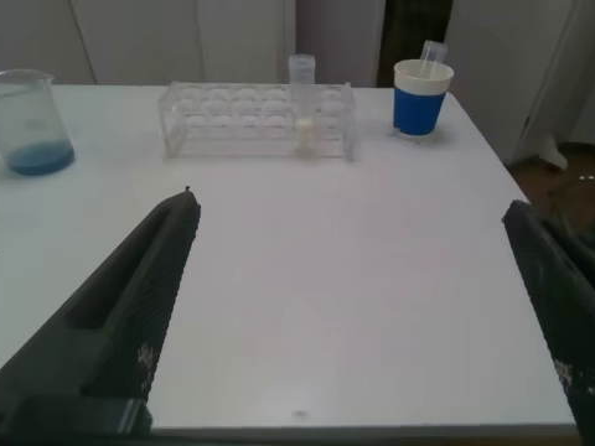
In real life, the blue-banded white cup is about 9.9 cm long.
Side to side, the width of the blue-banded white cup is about 6.3 cm.
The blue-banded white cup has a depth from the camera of 55.0 cm.
